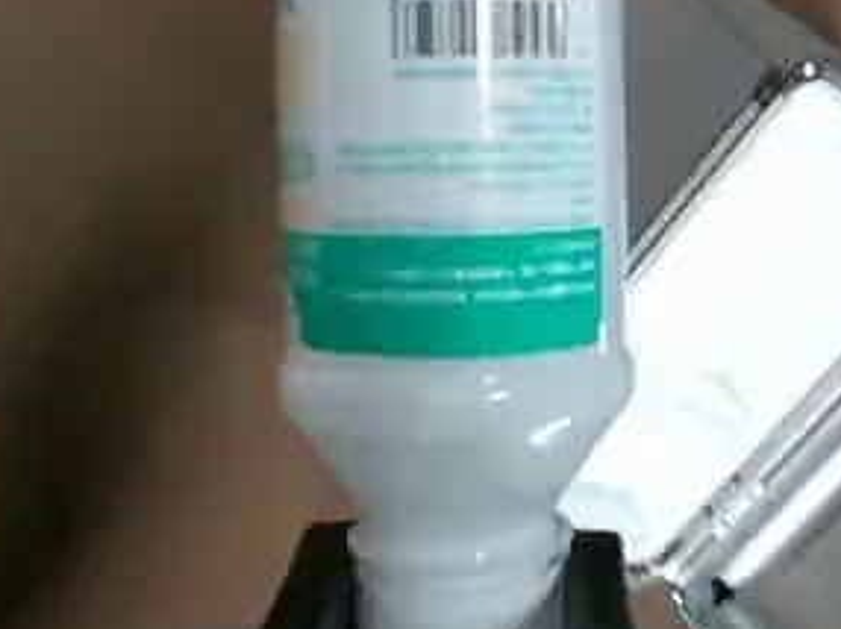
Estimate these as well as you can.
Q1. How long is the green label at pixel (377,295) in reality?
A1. I make the green label at pixel (377,295) about 3.5cm.

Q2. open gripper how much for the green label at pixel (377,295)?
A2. Just about 1.3cm.

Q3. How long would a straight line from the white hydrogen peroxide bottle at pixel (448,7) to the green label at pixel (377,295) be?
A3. ~3.3cm

